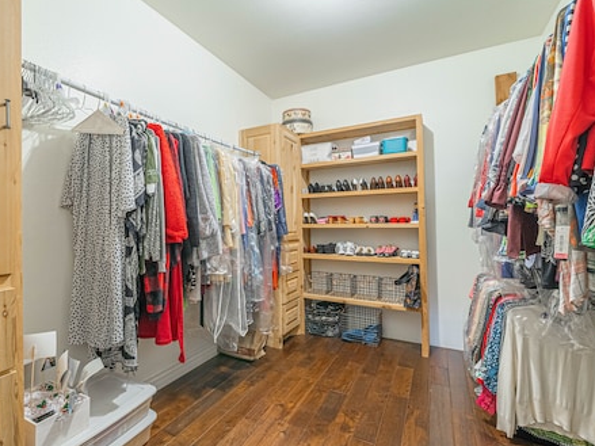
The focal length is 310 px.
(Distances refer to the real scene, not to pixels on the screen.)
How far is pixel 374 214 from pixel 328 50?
147cm

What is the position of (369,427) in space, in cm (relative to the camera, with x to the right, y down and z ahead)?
(35, 105, 167)

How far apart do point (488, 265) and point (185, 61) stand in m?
2.61

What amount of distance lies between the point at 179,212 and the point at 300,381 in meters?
1.41

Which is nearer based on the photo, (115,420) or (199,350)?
(115,420)

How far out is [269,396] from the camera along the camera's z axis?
1911 mm

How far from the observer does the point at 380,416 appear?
1.77 meters

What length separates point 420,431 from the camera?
5.45ft

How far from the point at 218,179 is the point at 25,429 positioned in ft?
4.43

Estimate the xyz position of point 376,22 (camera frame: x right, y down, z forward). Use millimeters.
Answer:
(521, -1384, 2176)

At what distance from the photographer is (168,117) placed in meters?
2.05

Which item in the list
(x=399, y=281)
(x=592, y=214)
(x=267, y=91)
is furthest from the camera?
(x=267, y=91)

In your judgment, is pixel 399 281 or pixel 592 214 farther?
pixel 399 281

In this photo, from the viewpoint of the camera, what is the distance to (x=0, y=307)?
2.70ft

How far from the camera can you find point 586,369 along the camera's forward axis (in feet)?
4.81

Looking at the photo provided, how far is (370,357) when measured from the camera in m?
2.54

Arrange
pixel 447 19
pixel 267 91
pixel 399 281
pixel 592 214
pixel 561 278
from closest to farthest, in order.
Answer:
pixel 592 214, pixel 561 278, pixel 447 19, pixel 399 281, pixel 267 91

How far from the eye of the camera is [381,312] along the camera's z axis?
2.97 meters

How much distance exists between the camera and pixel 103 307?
1.27m

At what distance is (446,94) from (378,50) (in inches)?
27.7

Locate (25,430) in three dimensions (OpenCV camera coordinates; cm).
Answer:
(-90, 68, 95)

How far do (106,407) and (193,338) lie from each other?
953mm

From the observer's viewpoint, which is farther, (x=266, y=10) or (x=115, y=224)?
(x=266, y=10)
